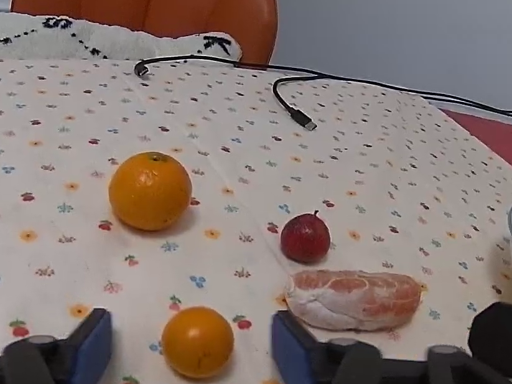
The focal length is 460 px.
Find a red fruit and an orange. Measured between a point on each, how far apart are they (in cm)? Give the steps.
Red fruit: at (303, 234), depth ~ 22.2 cm
Orange: at (148, 187), depth ~ 20.9 cm
Offset in the image plane ~ 7.8 cm
Depth offset = 22.2 - 20.9 = 1.3 cm
Distance = sqrt(offset in the image plane**2 + depth offset**2) = sqrt(7.8**2 + 1.3**2) = 7.9 cm
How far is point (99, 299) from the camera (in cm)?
18.2
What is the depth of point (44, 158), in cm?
25.9
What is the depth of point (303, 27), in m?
1.537
